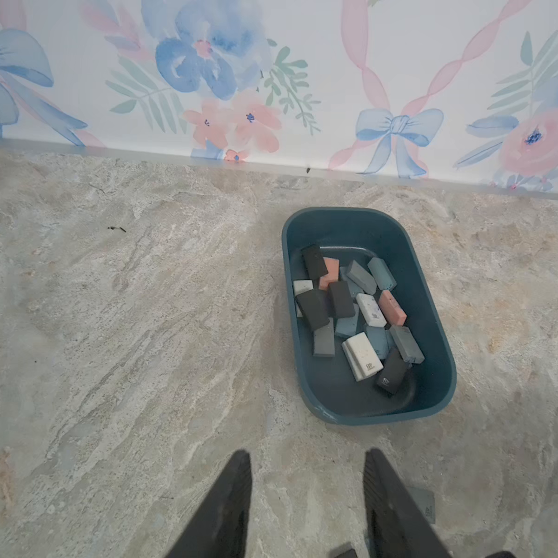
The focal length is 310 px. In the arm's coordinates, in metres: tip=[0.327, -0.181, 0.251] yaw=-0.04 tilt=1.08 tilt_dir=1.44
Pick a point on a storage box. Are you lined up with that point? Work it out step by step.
Storage box: pixel (352, 227)
Spot straight below the gripper: (263, 495)
Gap right in the image ~ 0.094 m
Gap up in the image ~ 0.288 m
Image right, in the arm's axes = (cos(yaw), sin(yaw)) = (cos(-0.04), sin(-0.04)) = (0.999, -0.040)
Image up, in the arm's axes = (-sin(yaw), cos(yaw)) = (0.040, 0.999)
Move = gap right * image right + gap up * image up = 0.094 * (0.999, -0.040) + 0.288 * (0.040, 0.999) = (0.105, 0.284) m
Goal = tip + move = (0.327, -0.181) + (0.105, 0.284) = (0.432, 0.103) m
Distance to move = sqrt(0.105**2 + 0.284**2) = 0.303 m
Lined up (within 0.02 m)? 0.303 >= 0.02, so no
